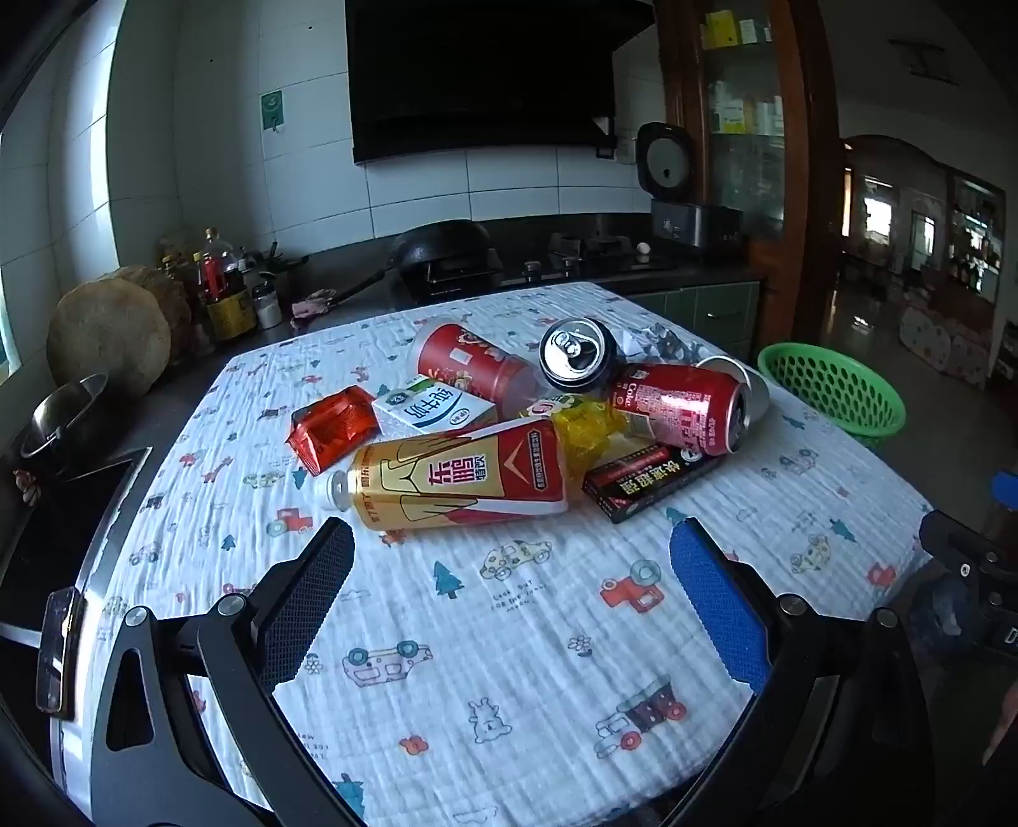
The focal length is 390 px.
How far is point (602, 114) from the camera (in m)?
1.068
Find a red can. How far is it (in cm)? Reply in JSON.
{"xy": [680, 406], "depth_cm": 27.4}
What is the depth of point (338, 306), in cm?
88.9
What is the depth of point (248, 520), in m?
0.287
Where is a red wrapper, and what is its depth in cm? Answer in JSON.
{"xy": [337, 423], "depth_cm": 38.0}
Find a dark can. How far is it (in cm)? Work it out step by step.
Position in the image: (581, 357)
Opposite edges: (539, 354), (621, 356)
Span in the image = √((621 - 539)² + (356 - 354)²) = 82 px
Real span ≈ 6.7 cm
Distance from the camera = focal length · real span / span in the image = 390 · 6.7 / 82 = 31.9 cm
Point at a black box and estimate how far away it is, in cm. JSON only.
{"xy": [641, 478], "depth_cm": 28.0}
